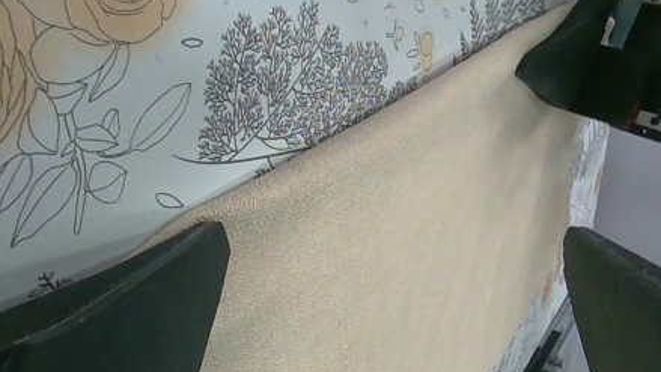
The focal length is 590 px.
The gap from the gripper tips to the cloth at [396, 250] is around 0.104 meters.
